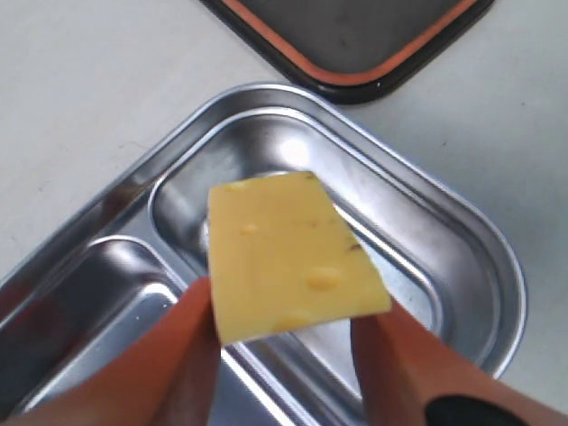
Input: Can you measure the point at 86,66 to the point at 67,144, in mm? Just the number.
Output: 58
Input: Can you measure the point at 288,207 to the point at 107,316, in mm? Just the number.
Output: 145
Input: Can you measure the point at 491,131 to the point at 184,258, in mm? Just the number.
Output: 175
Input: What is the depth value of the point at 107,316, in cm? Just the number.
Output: 21.9
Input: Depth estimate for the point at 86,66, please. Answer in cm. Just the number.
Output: 28.7
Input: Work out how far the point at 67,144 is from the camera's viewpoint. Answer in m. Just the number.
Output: 0.266
